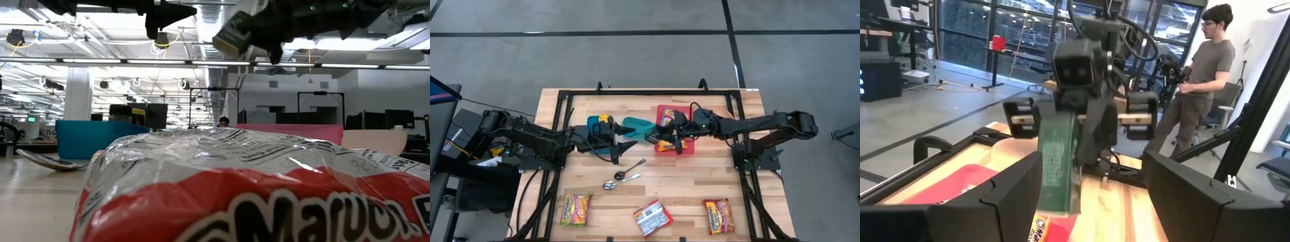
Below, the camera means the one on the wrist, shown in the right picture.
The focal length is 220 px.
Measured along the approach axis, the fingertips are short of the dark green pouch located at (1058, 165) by 5.0 centimetres.
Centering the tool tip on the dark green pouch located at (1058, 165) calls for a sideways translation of 2.4 centimetres left.
